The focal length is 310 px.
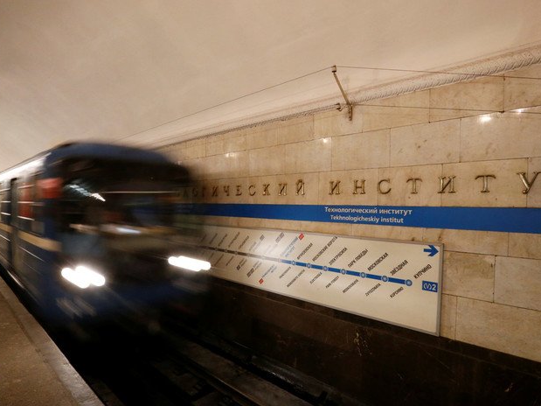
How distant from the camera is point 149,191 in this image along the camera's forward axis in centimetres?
408

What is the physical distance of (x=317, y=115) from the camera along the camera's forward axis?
4844 millimetres

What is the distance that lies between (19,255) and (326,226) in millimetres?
5215

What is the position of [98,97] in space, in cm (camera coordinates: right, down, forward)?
(-402, -245, 687)

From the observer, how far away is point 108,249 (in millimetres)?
3614

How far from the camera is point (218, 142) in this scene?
6.32m

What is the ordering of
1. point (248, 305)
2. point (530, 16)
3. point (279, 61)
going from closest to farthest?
point (530, 16), point (279, 61), point (248, 305)

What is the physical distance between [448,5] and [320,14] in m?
1.32

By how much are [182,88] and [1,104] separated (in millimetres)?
7332

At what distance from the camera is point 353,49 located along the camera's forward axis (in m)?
4.14

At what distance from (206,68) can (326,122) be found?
222 centimetres

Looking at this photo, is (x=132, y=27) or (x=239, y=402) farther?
(x=132, y=27)

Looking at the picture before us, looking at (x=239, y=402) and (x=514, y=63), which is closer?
(x=514, y=63)

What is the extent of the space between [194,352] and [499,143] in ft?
16.5

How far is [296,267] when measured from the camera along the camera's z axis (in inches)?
196

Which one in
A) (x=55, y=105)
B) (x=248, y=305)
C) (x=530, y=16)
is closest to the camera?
(x=530, y=16)

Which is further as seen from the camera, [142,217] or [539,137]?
[142,217]

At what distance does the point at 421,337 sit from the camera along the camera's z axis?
3.83 meters

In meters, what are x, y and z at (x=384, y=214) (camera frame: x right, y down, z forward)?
(1.42, 0.15, 4.14)

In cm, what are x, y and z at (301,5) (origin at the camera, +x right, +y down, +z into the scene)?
(35, -238, 385)

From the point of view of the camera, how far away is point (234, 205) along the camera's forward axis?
6008 mm

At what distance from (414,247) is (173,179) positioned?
325cm

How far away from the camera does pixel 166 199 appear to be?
4282 millimetres
